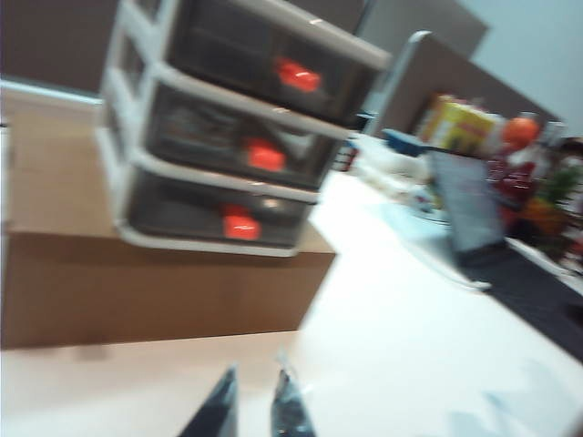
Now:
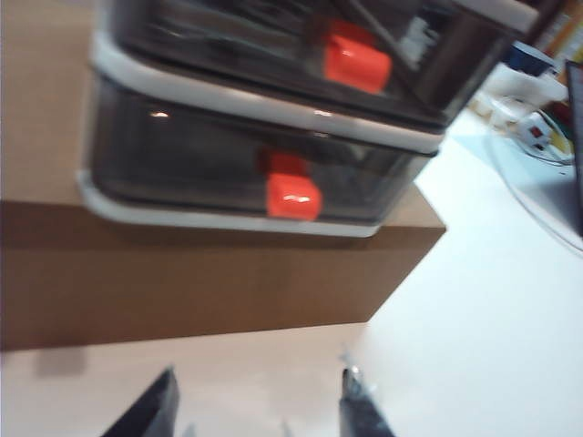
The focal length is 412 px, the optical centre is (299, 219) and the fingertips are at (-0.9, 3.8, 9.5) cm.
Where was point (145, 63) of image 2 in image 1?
[160, 159]
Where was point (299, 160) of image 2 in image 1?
[241, 208]
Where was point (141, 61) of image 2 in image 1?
[158, 158]
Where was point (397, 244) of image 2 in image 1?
[307, 264]
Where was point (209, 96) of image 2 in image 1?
[192, 175]
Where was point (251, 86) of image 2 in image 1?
[212, 170]
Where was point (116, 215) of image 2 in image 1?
[141, 242]
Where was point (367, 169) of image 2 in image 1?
[281, 213]
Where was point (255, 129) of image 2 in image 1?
[218, 190]
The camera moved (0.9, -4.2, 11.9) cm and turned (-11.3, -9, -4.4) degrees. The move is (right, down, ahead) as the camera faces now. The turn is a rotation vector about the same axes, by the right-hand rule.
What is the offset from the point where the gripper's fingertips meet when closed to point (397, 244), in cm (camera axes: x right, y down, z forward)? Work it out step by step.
In image 1: (307, 264)
Lens distortion: small
Without the rotation = (307, 264) rotated by (11.3, 9, 4.4) degrees = (372, 185)
Disparity in y = 185 - 244 = -59 px
Pixels from centre = 185 - 219 = -34 px
Depth = (focal length * move down - pixels from centre * move ahead) / disparity = (412 * (-4.2) - (-34) * 11.9) / (-59) = (-1730.4 - (-404.6)) / (-59) = -1325.8 / (-59) = 22.5 cm
Right of the camera = (x - centre x) * depth / focal length = (397 - 299) * 22.5 / 412 = 5.4 cm
Down from the camera = (y - centre y) * depth / focal length = (244 - 219) * 22.5 / 412 = 1.4 cm
From the fingertips = (right, down, depth) - fingertips = (5.4, 1.4, 22.5) - (-0.9, 3.8, 9.5) = (6.3, -2.4, 13.0) cm
Between the fingers? no
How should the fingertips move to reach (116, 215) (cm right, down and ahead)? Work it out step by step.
In image 1: (141, 242)
Lens distortion: small
Without the rotation = (141, 242) rotated by (11.3, 9, 4.4) degrees = (212, 152)
Disparity in x = 212 - 116 = 96 px
Pixels from centre = 212 - 299 = -87 px
Depth = (focal length * move right - pixels from centre * move ahead) / disparity = (412 * 0.9 - (-87) * 11.9) / 96 = (370.8 - (-1035.3)) / 96 = 1406.1 / 96 = 14.6 cm
Right of the camera = (x - centre x) * depth / focal length = (116 - 299) * 14.6 / 412 = -6.5 cm
Down from the camera = (y - centre y) * depth / focal length = (215 - 219) * 14.6 / 412 = -0.1 cm
From the fingertips = (right, down, depth) - fingertips = (-6.5, -0.1, 14.6) - (-0.9, 3.8, 9.5) = (-5.6, -3.9, 5.1) cm
Between the fingers? no
